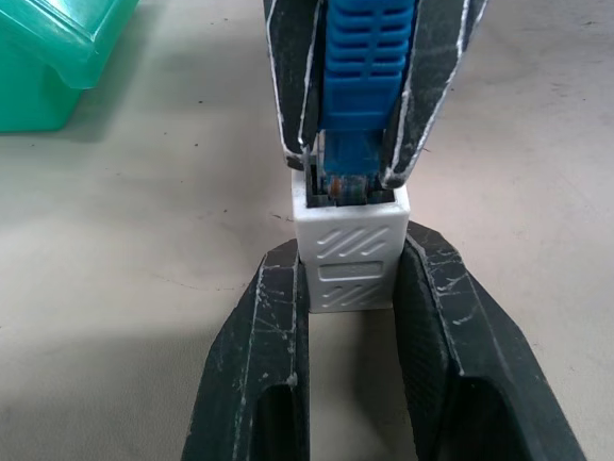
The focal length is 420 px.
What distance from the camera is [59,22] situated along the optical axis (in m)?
0.105

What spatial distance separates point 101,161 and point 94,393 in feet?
0.232

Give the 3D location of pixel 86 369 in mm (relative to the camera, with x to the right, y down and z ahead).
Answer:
(-47, 30, 89)

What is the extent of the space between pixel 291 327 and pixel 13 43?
0.328ft

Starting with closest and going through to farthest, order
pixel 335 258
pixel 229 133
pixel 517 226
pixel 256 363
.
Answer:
pixel 256 363 → pixel 335 258 → pixel 517 226 → pixel 229 133

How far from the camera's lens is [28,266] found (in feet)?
0.345

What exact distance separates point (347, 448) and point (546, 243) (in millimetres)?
68

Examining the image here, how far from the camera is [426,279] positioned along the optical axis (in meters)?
0.072

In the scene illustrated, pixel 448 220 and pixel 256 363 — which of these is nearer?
pixel 256 363

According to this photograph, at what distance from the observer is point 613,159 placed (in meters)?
0.117

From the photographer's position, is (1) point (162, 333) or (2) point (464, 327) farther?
(1) point (162, 333)

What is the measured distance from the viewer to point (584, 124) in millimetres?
126

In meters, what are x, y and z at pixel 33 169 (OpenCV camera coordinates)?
(-0.083, -0.018, 0.126)

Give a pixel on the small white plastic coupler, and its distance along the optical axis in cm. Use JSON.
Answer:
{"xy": [350, 254], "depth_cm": 8.1}

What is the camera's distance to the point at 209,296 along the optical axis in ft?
0.318

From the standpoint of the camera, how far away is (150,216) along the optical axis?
11.2cm

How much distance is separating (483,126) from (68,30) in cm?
12.0

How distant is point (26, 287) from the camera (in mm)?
102
